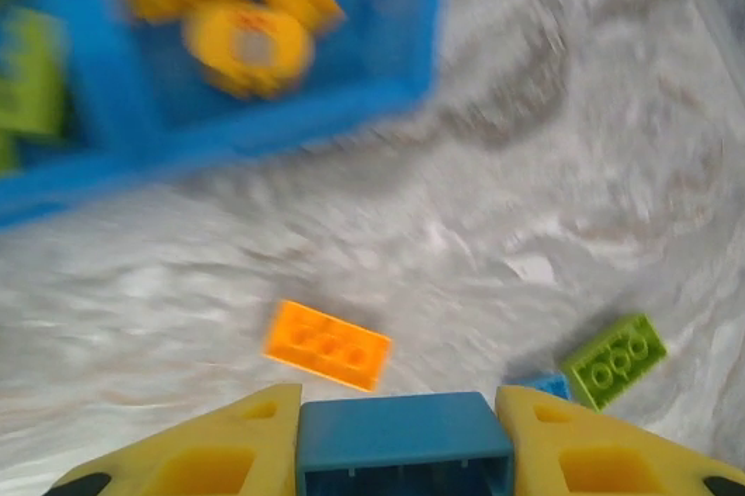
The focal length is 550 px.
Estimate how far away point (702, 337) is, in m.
0.38
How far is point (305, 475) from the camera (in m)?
0.07
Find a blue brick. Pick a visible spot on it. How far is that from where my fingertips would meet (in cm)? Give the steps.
Where the fingertips would meet: at (403, 420), depth ≈ 9.3 cm
Blue brick: at (404, 478), depth ≈ 8.0 cm
Forward = object depth - fingertip depth = 8.0 - 9.3 = -1.3 cm
Right of the fingertips ≈ 0.0 cm
Down from the fingertips ≈ 0.4 cm
Total distance = sqrt(forward^2 + right^2 + down^2) = sqrt((-1.3)^2 + 0.0^2 + 0.4^2) = 1.4 cm
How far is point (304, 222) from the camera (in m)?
0.33
